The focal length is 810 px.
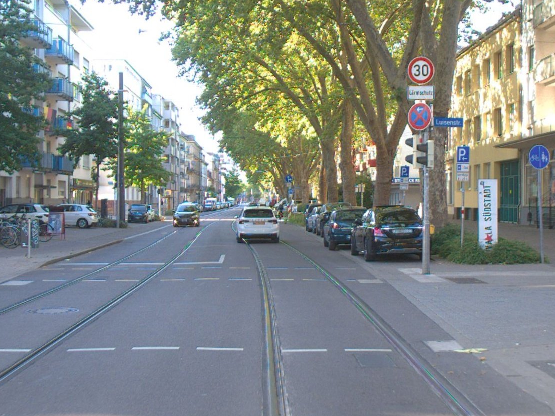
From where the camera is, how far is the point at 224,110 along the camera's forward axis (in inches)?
2334

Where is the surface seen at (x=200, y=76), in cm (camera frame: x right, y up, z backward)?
(-666, 1083, -6984)

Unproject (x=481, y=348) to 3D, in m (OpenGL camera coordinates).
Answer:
(2.15, -1.41, -8.49)

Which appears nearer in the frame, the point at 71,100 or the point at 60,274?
the point at 60,274

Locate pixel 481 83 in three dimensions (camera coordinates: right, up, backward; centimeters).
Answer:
(1470, 859, -5815)

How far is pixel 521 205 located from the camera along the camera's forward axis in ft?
163

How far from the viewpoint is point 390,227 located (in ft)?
70.9

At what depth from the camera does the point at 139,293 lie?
14254mm

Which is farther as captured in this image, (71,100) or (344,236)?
(71,100)

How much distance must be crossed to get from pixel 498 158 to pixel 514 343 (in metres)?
46.9

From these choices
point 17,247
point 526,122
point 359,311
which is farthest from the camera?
point 526,122

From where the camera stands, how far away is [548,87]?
1799 inches

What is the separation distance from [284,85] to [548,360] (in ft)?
178

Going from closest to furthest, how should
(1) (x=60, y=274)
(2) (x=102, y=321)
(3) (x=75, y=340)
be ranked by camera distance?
(3) (x=75, y=340)
(2) (x=102, y=321)
(1) (x=60, y=274)

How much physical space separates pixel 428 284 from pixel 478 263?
5.00 metres

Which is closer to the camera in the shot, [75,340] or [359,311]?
[75,340]

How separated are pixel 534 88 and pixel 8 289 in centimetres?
3716

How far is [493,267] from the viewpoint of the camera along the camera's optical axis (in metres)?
19.3

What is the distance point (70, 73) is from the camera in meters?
67.9

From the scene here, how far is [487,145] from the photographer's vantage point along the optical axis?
5649cm

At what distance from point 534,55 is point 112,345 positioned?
41356mm

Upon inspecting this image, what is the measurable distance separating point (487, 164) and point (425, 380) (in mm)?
52380

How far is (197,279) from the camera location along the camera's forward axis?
16.8m
